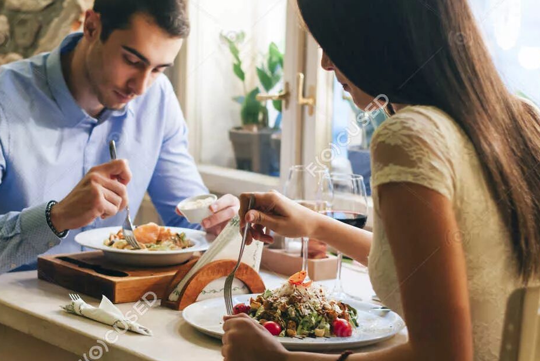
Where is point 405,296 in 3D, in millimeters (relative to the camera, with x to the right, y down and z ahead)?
(163, 140, 1293)

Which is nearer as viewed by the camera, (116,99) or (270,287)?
(270,287)

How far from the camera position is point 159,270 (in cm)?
191

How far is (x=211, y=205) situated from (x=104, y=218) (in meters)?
0.23

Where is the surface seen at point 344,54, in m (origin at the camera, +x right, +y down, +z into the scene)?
(0.10, -0.17, 1.49)

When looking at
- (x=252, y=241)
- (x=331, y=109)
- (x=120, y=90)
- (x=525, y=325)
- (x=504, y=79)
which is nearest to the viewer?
(x=525, y=325)

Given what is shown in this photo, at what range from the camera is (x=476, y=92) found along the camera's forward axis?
1450mm

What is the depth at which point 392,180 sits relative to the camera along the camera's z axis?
4.35ft

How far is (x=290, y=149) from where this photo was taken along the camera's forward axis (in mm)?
2695

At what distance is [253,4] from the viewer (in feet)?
9.38

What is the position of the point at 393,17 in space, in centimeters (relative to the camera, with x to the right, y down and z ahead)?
(16, -21, 143)

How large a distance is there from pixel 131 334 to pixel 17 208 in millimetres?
711

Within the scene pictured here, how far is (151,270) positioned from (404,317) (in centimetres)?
69

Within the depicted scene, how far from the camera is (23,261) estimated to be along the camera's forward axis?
6.14 feet

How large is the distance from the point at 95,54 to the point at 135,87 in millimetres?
109

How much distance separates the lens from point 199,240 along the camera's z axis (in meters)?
2.09

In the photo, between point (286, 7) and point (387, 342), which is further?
point (286, 7)

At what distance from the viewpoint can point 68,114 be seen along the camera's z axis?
7.39ft

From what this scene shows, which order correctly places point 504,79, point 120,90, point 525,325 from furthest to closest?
point 120,90 → point 504,79 → point 525,325

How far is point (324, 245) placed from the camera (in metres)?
2.06

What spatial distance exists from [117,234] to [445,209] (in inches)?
35.0

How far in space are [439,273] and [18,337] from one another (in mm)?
851

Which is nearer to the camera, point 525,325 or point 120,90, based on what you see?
point 525,325
